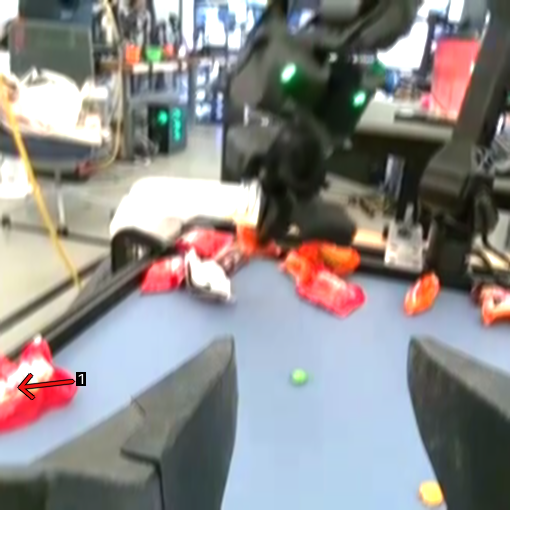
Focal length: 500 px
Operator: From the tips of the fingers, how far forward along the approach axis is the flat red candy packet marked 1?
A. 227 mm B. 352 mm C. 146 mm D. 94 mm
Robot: A
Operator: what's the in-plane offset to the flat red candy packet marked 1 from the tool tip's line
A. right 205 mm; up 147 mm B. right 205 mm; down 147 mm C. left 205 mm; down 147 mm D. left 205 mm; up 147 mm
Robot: C
